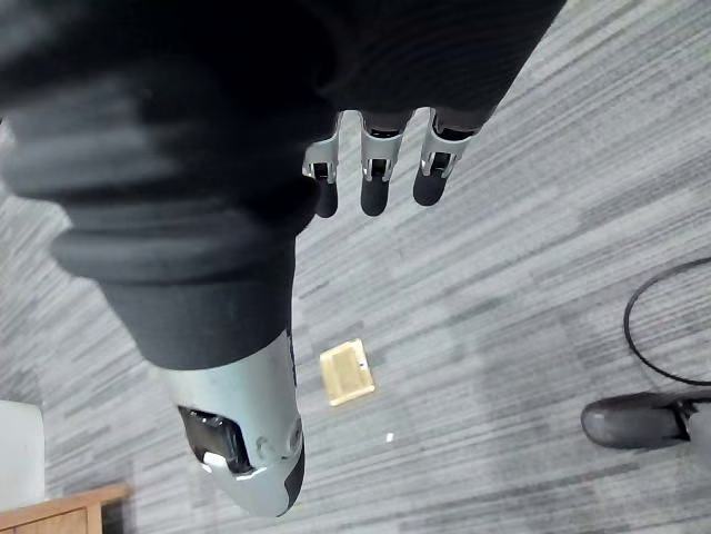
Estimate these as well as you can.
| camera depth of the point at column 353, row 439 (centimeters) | 68.5 |
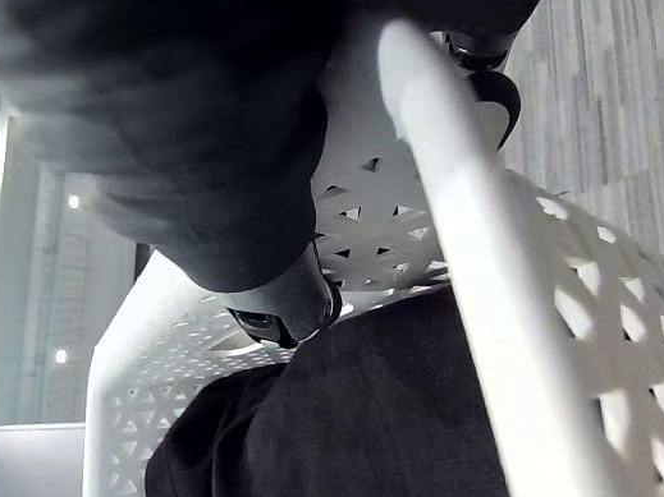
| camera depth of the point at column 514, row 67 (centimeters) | 115.0 |
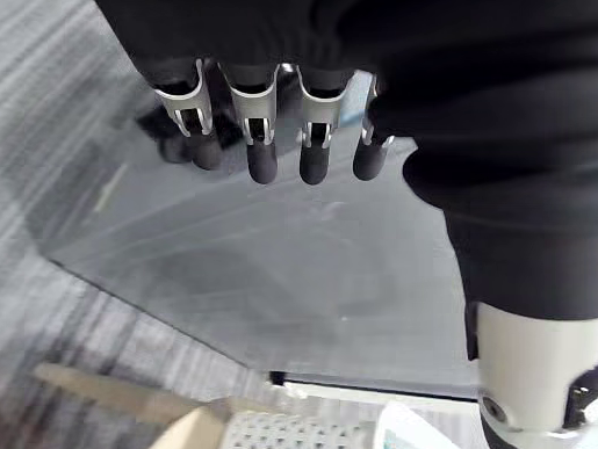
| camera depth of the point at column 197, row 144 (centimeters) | 17.1 |
